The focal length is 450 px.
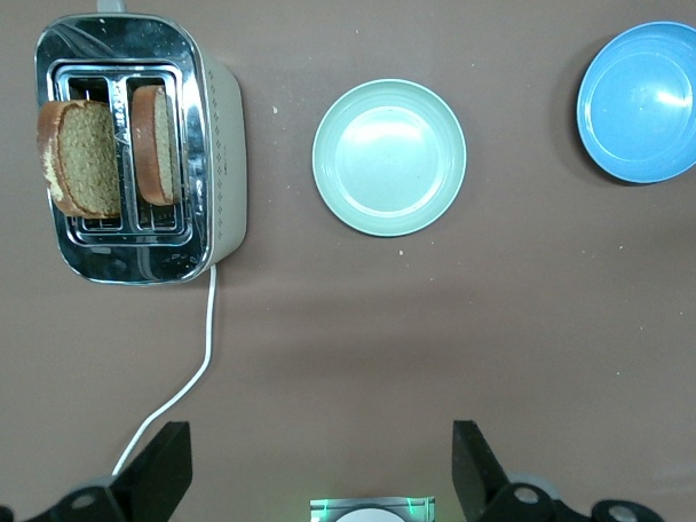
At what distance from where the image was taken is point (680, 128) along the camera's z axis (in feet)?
1.899

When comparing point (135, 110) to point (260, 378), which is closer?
point (135, 110)

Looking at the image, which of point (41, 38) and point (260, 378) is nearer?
point (41, 38)

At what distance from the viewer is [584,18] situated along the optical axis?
22.24 inches

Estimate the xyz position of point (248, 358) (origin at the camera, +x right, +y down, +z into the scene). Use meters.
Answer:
(-0.143, 0.141, 0.641)

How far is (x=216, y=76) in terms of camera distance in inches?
18.11

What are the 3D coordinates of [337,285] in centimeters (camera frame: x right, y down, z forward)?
(-1.5, 3.5, 62.3)

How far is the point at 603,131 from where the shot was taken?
1.900 ft

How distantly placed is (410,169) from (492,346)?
28.3cm

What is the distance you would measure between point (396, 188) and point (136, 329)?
0.415 meters

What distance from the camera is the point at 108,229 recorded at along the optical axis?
0.422m

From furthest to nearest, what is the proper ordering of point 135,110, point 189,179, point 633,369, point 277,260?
point 633,369, point 277,260, point 189,179, point 135,110

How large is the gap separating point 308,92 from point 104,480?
648 mm

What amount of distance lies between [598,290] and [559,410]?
0.631 feet

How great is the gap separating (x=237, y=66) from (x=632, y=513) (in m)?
0.598

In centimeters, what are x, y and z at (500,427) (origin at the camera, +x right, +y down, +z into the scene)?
(23.3, 25.4, 67.0)

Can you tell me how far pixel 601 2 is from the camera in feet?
1.844

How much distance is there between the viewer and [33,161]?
0.585 m

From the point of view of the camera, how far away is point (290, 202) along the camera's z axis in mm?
600

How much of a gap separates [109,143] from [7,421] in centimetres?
49.9

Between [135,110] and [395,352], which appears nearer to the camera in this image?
[135,110]

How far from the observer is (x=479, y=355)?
647 millimetres

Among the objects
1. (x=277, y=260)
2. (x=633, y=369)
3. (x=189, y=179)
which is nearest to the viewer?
(x=189, y=179)
